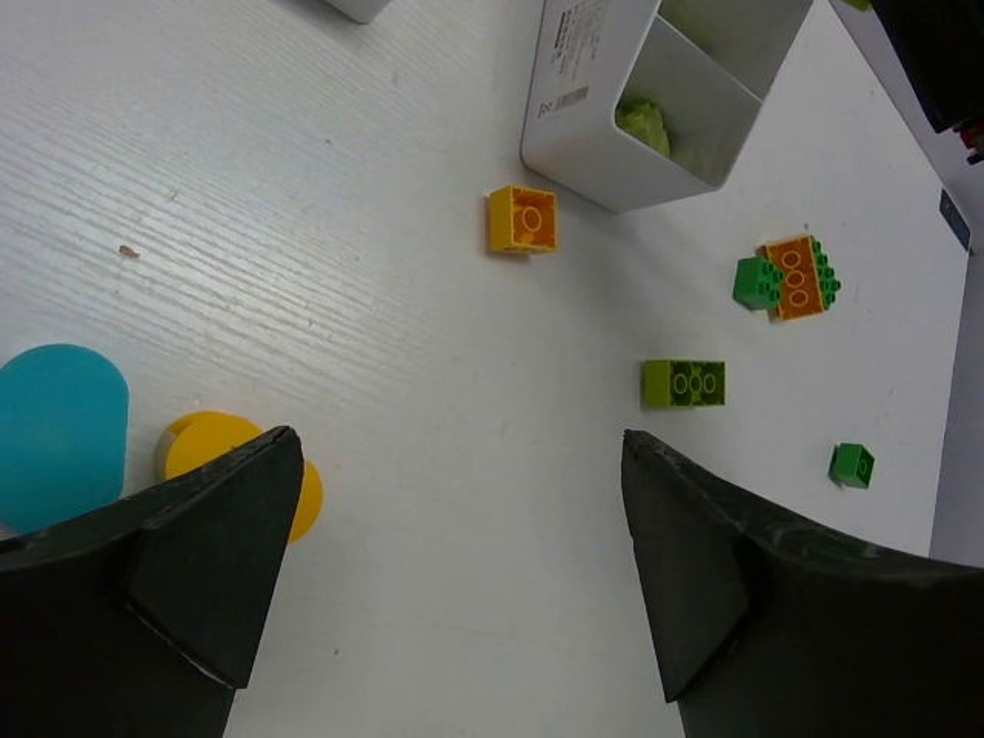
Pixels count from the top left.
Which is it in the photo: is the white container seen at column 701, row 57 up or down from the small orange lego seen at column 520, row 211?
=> Up
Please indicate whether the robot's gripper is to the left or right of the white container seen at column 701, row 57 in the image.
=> Left
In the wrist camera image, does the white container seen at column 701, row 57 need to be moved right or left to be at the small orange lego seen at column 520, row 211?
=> Left
